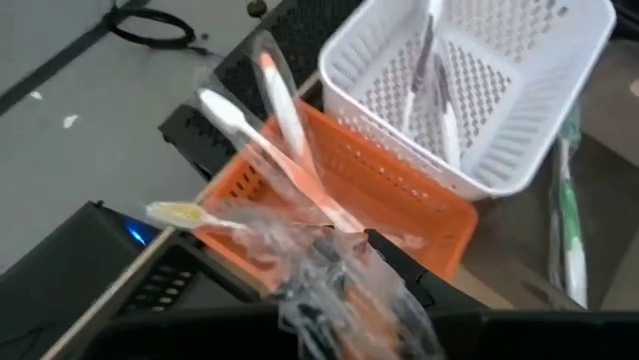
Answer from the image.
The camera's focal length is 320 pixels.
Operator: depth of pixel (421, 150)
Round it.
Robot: Maybe 0.19 meters.
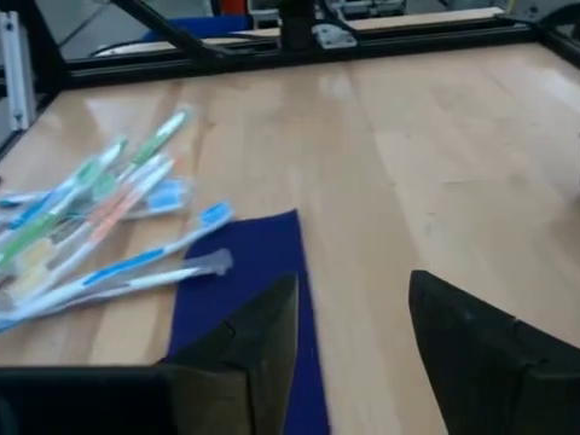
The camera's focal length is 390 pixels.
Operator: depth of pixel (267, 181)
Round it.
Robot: Maybe 0.38 meters.
